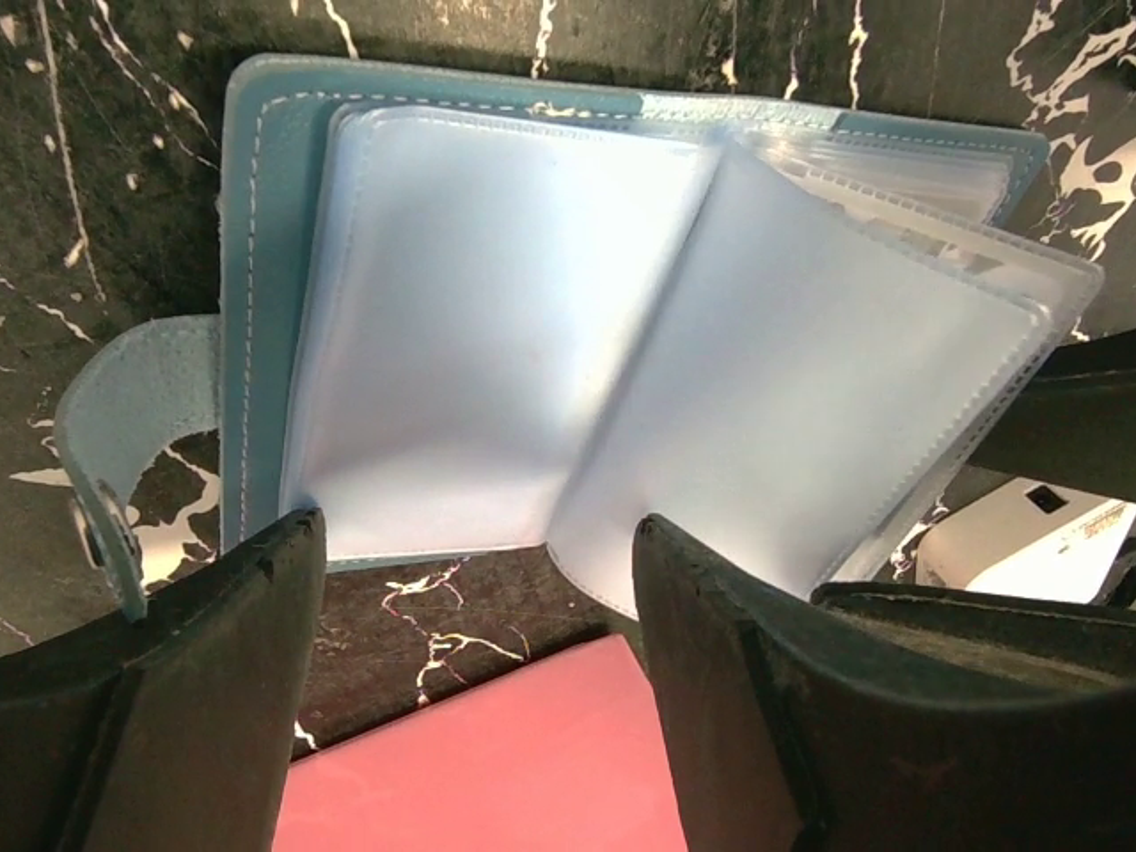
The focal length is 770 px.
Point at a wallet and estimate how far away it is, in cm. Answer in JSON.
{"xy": [607, 306], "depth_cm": 13.6}
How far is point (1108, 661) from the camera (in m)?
0.103
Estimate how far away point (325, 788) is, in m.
0.210
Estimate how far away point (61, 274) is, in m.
0.106
